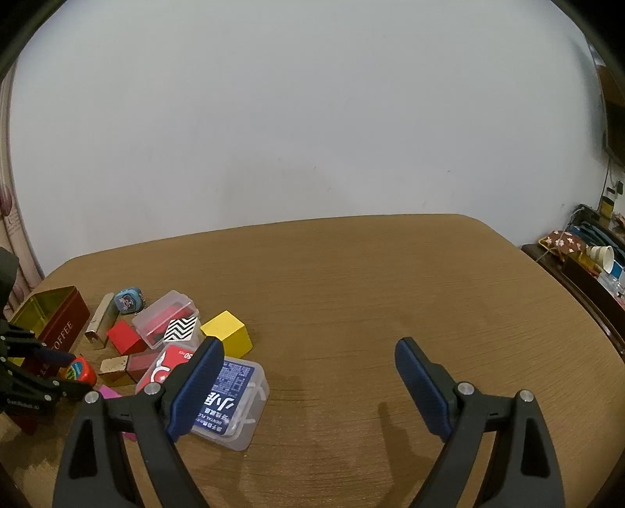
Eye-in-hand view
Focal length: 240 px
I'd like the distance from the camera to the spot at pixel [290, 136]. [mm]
419 mm
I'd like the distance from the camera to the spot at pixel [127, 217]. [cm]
47 cm
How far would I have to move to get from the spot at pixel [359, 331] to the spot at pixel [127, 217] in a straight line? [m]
0.59 m
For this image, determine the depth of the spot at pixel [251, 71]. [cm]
34 cm
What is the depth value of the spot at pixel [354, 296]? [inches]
12 in
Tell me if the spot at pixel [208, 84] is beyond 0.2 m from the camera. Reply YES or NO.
YES
